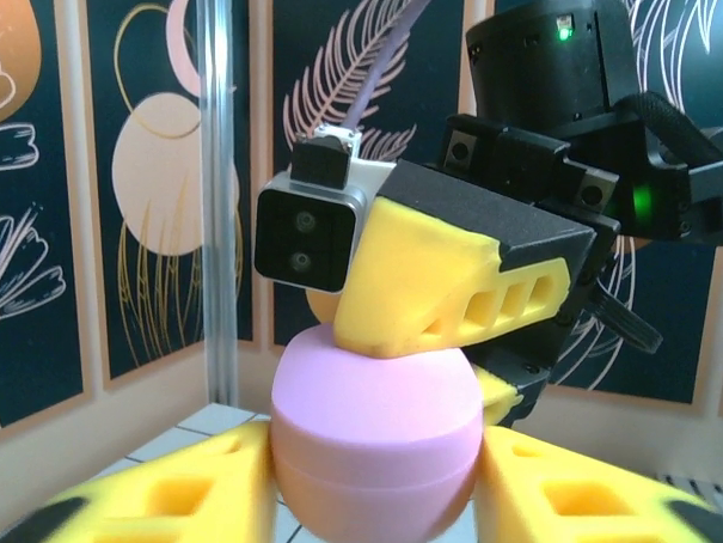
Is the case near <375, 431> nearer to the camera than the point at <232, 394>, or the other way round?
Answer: case near <375, 431>
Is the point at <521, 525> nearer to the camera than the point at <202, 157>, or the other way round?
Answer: point at <521, 525>
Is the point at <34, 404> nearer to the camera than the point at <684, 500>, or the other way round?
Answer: point at <684, 500>
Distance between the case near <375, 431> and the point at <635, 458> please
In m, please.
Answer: 0.765
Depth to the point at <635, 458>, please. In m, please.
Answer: 0.677
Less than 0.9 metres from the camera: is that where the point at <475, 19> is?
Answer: yes
